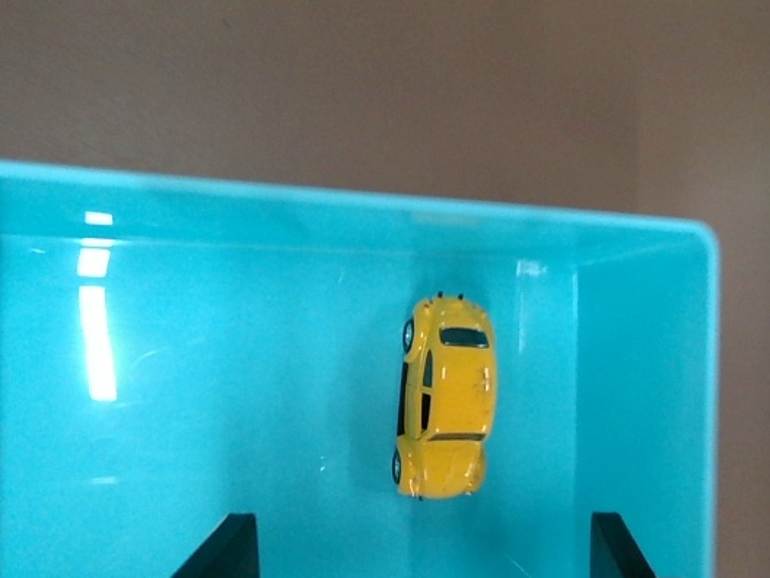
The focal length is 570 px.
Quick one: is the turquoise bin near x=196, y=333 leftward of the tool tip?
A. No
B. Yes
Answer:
B
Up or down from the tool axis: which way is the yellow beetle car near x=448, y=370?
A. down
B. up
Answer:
B
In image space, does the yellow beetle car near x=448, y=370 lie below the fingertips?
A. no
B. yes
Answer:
A
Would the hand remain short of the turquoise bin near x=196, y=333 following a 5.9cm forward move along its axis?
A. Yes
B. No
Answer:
A
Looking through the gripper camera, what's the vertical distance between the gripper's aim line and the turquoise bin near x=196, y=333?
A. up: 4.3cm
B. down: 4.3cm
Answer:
A
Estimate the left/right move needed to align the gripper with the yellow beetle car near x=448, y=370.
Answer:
Right: 0.4cm.
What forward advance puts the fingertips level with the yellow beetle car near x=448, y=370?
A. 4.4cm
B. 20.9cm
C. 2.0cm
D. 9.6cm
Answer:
D
